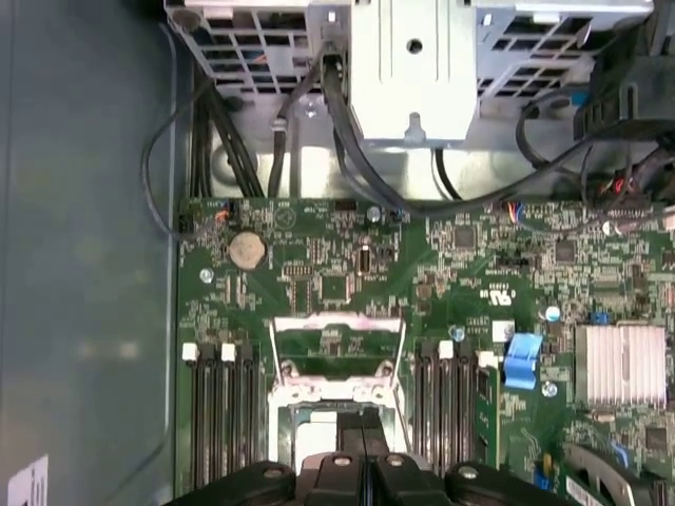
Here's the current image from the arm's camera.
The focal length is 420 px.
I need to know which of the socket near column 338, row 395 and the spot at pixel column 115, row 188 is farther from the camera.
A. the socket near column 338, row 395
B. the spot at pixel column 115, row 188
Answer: A. the socket near column 338, row 395
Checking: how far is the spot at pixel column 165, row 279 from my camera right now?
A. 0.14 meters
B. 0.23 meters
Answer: B. 0.23 meters
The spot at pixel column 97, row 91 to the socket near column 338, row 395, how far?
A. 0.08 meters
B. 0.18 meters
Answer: B. 0.18 meters
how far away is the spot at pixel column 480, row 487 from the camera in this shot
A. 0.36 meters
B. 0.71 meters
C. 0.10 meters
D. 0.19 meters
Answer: C. 0.10 meters
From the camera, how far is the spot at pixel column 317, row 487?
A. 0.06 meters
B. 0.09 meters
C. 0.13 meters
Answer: B. 0.09 meters
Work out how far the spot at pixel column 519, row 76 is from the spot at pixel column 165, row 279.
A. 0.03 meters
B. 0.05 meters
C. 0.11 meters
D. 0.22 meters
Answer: D. 0.22 meters
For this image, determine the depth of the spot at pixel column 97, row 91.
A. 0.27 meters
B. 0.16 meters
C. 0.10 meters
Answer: B. 0.16 meters
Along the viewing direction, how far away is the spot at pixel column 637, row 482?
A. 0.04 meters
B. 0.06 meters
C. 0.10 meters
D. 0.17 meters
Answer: D. 0.17 meters
